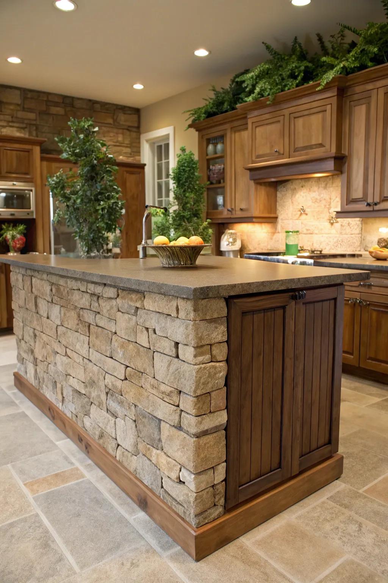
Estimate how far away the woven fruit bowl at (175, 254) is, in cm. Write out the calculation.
Edges: (148, 246), (209, 245)
Real size: about 28.6 cm
Apparent size = sqrt((209 - 148)^2 + (246 - 245)^2) = 61 px
Focal length: about 460 px
Depth = focal length * real size / apparent size = 460 * 28.6 / 61 = 215.7 cm
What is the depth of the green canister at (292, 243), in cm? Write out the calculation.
Edges: (292, 230), (292, 256)
Real size: about 25.3 cm
Apparent size = 256 - 230 = 26 px
Depth = focal length * real size / apparent size = 460 * 25.3 / 26 = 447.6 cm
